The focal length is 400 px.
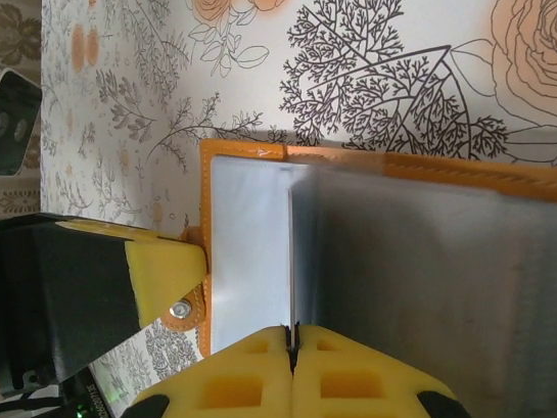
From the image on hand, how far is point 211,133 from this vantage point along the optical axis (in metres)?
0.183

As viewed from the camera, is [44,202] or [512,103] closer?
[512,103]

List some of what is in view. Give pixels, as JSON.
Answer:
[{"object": "thin card", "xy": [291, 282]}]

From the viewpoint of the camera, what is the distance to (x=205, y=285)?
184 mm

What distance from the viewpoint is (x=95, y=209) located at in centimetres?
32.5

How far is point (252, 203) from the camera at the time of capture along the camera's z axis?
0.489 ft

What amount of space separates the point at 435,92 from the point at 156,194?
0.174 m

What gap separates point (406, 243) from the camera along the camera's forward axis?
0.097 meters

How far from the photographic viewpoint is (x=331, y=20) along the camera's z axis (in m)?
0.124

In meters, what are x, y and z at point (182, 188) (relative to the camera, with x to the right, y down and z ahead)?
(-0.050, -0.011, 0.208)

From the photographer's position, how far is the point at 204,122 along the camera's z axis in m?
0.186

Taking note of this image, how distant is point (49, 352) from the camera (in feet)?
0.510

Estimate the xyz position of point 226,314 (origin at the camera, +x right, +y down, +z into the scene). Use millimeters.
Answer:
(-22, 44, 170)

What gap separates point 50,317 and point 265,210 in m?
0.091

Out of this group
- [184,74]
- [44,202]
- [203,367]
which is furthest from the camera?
[44,202]

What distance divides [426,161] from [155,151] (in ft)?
0.562

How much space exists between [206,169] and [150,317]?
0.065 metres

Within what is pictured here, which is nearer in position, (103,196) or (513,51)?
(513,51)
